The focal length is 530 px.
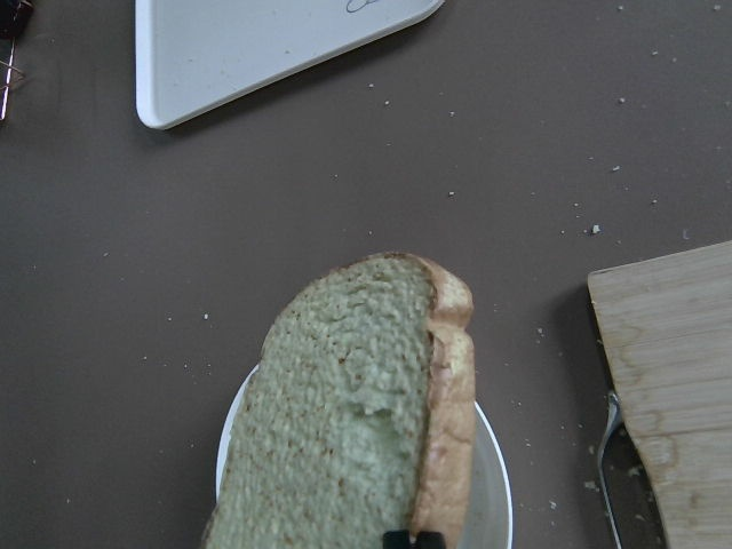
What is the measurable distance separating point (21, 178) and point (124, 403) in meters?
0.304

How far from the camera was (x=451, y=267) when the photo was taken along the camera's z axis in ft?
1.109

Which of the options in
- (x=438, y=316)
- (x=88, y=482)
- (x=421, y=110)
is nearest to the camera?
(x=438, y=316)

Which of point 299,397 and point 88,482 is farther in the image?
point 88,482

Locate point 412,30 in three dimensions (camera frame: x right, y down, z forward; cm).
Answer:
(3.2, -17.3, 37.6)

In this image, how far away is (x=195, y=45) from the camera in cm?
47.9

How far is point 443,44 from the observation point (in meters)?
0.363

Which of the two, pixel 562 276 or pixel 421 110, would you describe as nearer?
pixel 562 276

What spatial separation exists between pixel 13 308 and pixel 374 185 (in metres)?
0.430

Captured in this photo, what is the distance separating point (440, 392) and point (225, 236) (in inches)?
12.61

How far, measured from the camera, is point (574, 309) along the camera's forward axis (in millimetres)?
300

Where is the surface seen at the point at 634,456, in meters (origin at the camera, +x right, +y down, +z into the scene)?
(0.138, 0.095, 0.273)

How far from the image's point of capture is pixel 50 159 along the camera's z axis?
56.1cm

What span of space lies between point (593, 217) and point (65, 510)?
49.8cm

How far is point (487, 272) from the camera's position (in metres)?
0.327

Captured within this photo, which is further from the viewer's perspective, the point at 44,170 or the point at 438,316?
the point at 44,170

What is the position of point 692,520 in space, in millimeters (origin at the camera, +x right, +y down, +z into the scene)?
(148, 113, 239)

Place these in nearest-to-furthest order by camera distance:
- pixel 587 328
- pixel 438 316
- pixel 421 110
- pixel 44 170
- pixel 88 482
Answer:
1. pixel 438 316
2. pixel 587 328
3. pixel 421 110
4. pixel 88 482
5. pixel 44 170

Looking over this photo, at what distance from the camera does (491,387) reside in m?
0.315

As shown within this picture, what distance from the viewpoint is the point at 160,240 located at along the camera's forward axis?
1.524ft

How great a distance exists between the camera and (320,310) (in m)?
0.180

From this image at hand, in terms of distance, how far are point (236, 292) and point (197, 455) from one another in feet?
0.428

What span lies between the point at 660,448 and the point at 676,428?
0.041ft
